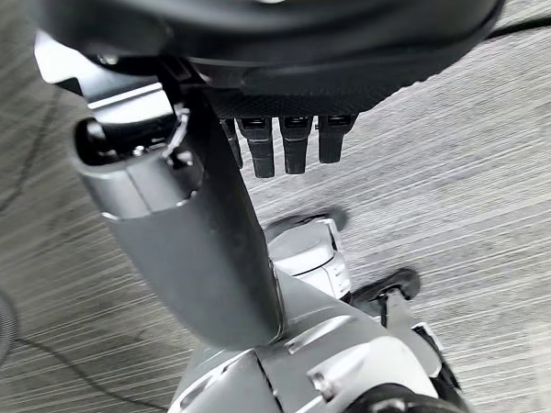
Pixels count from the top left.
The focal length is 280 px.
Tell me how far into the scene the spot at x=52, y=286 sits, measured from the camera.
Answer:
90.9 centimetres
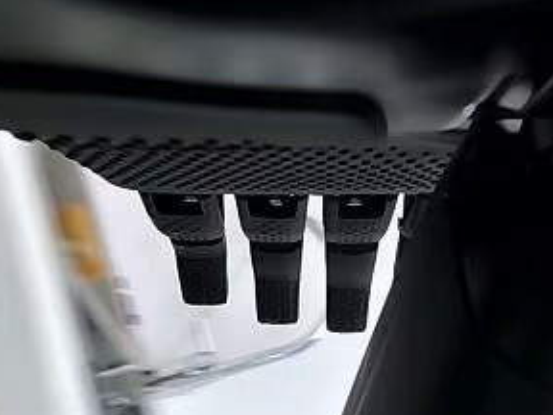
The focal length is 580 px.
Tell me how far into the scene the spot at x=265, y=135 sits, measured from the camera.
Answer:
7.1 centimetres
